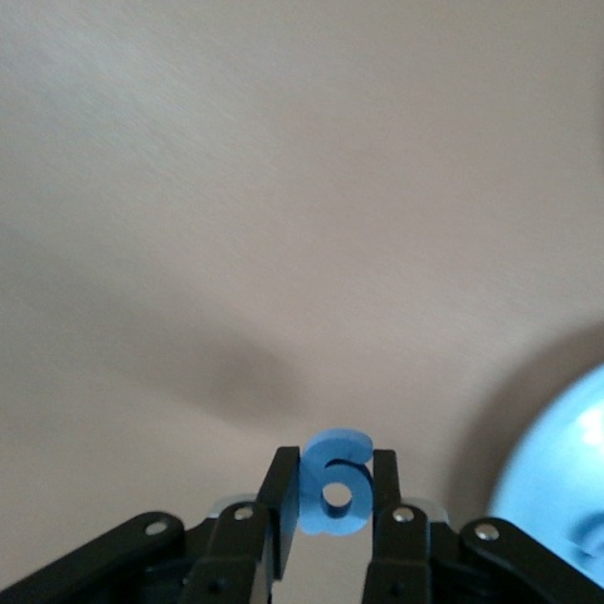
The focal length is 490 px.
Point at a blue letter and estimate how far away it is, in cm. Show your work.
Location: (335, 481)
Opposite edges: (334, 535), (337, 429)
Size in the image = √((337 - 334)² + (535 - 429)²) = 106 px
Real size ≈ 3.3 cm
Depth = focal length × real size / size in the image = 490 × 3.3 / 106 = 15.3 cm
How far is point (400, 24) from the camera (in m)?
0.207
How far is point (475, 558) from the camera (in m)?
0.105
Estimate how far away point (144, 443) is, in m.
0.210
